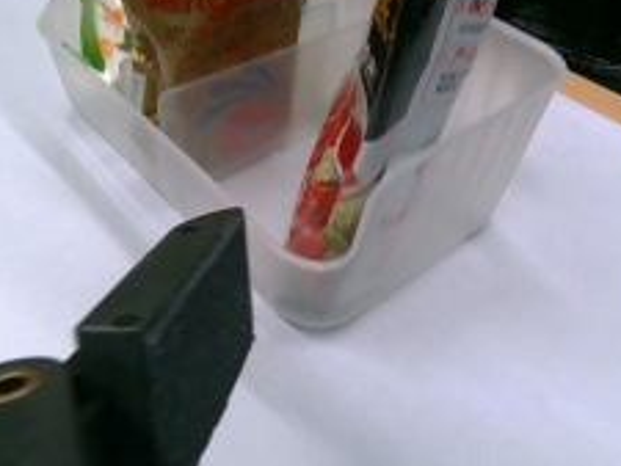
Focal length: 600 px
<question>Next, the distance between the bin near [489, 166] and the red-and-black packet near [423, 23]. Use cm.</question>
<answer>Around 10.3 cm, point to point.</answer>
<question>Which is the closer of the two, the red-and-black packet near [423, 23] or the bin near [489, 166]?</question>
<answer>The red-and-black packet, by the look of it.</answer>
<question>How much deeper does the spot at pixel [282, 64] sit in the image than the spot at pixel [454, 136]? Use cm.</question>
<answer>by 8.8 cm</answer>
